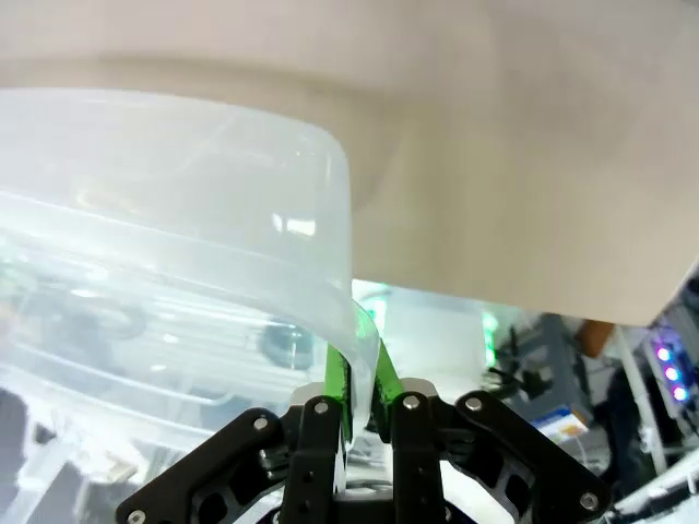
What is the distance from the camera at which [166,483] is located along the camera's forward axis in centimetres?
8.5

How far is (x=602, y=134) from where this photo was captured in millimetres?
221

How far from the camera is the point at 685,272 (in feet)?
0.923

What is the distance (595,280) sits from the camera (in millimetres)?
301

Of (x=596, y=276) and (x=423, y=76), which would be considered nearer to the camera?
(x=423, y=76)

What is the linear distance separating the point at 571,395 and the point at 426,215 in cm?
135.1

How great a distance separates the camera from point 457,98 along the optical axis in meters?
0.222

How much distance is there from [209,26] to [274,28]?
0.043m

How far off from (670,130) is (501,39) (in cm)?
14.5

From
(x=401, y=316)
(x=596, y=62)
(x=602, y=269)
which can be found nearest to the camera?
(x=596, y=62)

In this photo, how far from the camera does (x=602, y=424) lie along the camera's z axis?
6.321 feet

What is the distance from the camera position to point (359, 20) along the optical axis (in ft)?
0.645

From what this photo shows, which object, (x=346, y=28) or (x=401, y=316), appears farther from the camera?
(x=401, y=316)

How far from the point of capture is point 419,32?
0.198 meters

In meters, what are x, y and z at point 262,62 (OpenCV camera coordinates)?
(-0.054, -0.128, 0.218)

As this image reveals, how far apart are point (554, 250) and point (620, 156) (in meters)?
0.093

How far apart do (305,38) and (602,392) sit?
2.336 meters

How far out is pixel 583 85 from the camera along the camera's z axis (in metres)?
0.202

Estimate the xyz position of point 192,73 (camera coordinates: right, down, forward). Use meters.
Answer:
(-0.103, -0.129, 0.224)

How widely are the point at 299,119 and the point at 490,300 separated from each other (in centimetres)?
21.5

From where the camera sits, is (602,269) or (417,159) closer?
(417,159)

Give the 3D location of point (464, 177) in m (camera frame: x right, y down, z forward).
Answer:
(0.078, -0.063, 0.258)

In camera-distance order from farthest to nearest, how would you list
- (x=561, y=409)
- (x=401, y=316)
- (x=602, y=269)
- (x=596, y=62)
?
(x=561, y=409) > (x=401, y=316) > (x=602, y=269) > (x=596, y=62)
